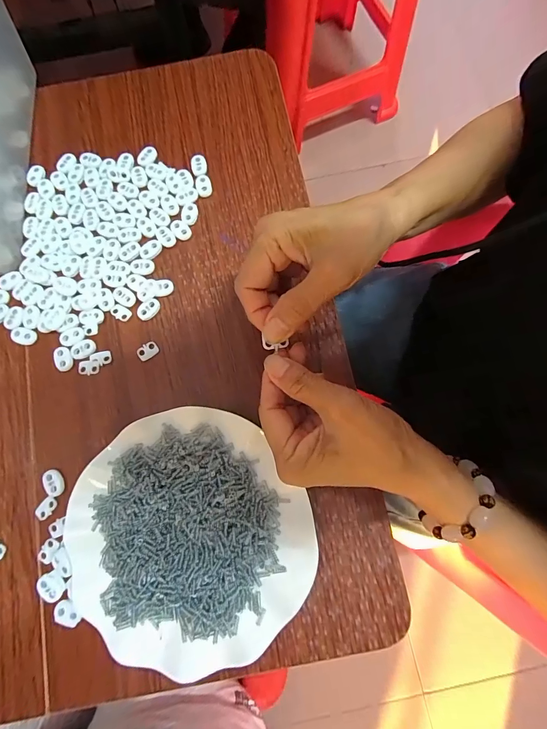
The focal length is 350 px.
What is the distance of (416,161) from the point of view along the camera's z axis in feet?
3.12

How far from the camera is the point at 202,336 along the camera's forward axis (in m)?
0.32

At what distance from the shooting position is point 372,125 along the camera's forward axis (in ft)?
3.17

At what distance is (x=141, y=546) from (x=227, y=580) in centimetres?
7.1

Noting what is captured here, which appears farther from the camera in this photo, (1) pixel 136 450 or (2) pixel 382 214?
(1) pixel 136 450

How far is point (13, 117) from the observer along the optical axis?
35.2 cm

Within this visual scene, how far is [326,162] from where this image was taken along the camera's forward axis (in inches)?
36.80

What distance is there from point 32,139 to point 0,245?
0.404 ft

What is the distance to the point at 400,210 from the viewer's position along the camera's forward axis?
0.23 metres

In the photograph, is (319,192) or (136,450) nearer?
(136,450)

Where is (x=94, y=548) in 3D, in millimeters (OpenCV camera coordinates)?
(-140, 143, 271)

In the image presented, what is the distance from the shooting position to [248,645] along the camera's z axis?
254 millimetres

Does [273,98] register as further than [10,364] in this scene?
Yes

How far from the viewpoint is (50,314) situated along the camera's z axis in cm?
31.7

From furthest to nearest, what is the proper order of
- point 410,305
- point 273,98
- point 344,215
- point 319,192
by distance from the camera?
point 319,192 → point 410,305 → point 273,98 → point 344,215

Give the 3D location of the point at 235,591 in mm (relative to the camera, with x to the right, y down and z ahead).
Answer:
(-29, 171, 267)

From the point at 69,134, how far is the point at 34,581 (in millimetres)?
425

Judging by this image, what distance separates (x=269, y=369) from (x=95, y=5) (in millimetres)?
516

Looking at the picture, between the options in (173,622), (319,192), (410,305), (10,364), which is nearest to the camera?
(173,622)

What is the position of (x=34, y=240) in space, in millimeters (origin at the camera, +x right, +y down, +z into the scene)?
(-234, -121, 331)

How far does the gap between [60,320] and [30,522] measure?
0.577 ft

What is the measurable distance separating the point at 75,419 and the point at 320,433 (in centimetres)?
22.3

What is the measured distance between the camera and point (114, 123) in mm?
358
